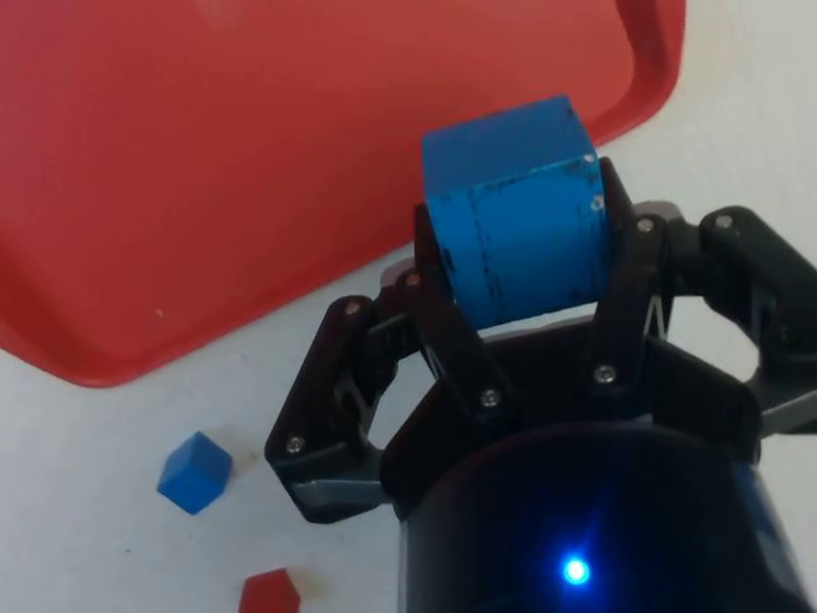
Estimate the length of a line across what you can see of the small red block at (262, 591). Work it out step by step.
Actual size ~ 3.4 cm
Opposite edges: (243, 591), (295, 591)
Apparent size = 295 - 243 = 52 px
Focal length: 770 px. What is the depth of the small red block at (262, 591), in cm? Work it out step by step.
Depth = focal length * actual size / apparent size = 770 * 3.4 / 52 = 50.3 cm
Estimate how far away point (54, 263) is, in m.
0.40
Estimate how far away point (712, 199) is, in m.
0.40
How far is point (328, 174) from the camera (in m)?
0.38
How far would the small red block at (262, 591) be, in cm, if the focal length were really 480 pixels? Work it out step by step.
Depth = focal length * actual size / apparent size = 480 * 3.4 / 52 = 31.4 cm
